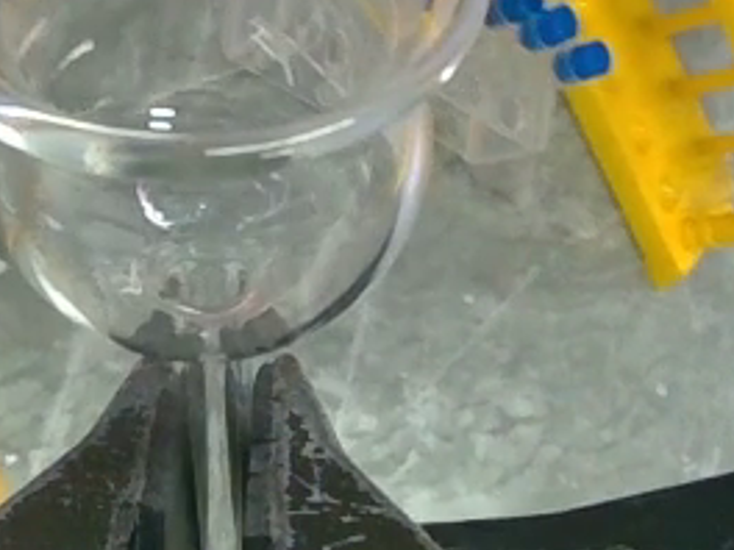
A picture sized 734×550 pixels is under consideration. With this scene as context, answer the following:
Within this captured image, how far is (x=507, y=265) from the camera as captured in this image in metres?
0.491

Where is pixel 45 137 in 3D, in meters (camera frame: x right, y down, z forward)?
(-0.030, -0.013, 0.108)

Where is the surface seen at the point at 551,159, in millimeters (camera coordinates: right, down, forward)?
(78, -50, 519)

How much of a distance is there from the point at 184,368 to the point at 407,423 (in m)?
0.314

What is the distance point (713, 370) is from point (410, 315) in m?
0.209

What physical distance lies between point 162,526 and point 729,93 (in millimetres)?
588

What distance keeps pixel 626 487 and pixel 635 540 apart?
0.368 meters

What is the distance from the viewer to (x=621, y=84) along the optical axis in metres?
0.536

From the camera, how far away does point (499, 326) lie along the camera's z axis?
0.483 metres

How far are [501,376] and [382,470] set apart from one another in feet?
0.250

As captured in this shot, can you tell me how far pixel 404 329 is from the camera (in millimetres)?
445

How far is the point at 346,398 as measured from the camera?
1.378ft

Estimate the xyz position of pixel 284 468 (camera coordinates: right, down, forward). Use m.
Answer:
(-0.007, 0.016, 0.102)

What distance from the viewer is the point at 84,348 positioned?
1.146 ft

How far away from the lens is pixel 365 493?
98 mm

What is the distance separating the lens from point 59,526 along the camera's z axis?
0.089 metres

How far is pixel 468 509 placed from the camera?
0.459 metres
